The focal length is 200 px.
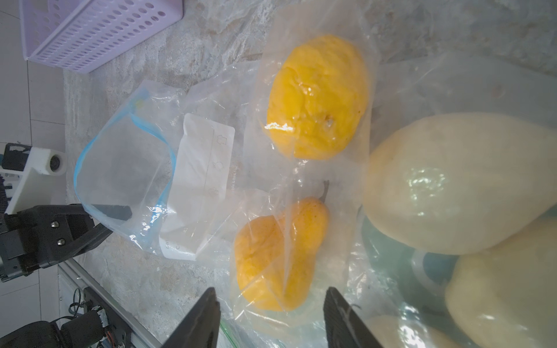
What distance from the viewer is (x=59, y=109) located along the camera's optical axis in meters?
0.55

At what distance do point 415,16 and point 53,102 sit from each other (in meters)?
0.81

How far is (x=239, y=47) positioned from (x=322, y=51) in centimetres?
14.7

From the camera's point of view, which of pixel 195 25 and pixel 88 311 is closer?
pixel 195 25

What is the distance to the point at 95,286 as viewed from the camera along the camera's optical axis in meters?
0.48

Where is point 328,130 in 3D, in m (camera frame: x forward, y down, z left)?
(0.125, -0.032, -0.038)

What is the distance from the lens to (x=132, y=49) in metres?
0.33

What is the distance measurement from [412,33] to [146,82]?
36.0 centimetres

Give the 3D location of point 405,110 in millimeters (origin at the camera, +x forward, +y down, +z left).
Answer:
(155, -55, -108)

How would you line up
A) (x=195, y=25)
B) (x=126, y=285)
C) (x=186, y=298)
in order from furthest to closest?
(x=126, y=285), (x=186, y=298), (x=195, y=25)

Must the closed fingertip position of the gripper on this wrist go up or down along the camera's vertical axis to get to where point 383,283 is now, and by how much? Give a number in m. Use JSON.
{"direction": "down", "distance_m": 0.031}

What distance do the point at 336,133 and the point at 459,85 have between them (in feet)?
0.33

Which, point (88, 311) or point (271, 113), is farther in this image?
point (88, 311)

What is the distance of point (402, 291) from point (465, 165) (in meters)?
0.12

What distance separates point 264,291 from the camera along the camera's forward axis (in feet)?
0.46

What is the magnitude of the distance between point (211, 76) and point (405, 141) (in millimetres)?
234

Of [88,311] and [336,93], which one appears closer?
[336,93]

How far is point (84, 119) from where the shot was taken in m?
0.45

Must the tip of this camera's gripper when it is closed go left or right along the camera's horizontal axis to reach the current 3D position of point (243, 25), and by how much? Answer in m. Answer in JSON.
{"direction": "left", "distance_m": 0.031}

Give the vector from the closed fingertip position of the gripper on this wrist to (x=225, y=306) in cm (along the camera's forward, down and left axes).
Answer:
(17.0, 10.4, 6.1)

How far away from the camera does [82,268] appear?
1.704 feet

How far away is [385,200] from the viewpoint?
116mm

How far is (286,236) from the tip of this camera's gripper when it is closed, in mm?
61

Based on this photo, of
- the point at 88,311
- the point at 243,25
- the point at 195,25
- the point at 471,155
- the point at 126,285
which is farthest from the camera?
the point at 88,311

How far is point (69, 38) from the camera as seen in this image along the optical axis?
0.976ft

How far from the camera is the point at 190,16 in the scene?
0.865 ft

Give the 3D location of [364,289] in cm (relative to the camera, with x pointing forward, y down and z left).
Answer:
(17.9, 9.0, -8.7)
